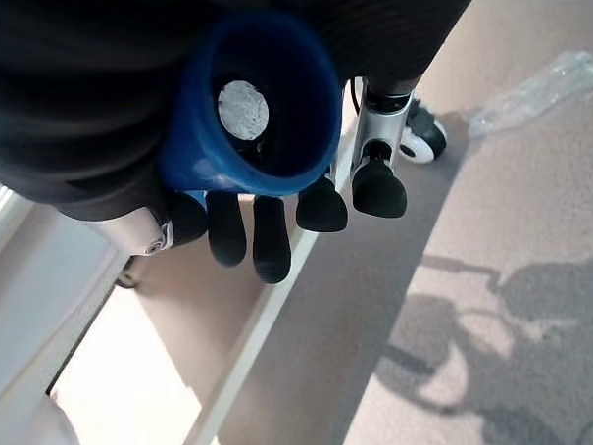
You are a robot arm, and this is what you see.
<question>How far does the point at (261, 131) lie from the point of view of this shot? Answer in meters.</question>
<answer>approx. 0.079m</answer>
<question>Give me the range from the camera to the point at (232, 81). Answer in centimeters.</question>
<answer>approx. 7.4cm</answer>
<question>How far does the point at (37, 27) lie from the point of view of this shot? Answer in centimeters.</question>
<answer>approx. 4.1cm</answer>
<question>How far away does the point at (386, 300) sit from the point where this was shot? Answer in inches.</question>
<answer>approx. 22.5in</answer>
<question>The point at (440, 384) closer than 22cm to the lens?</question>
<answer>no</answer>
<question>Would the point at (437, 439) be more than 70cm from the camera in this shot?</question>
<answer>no</answer>
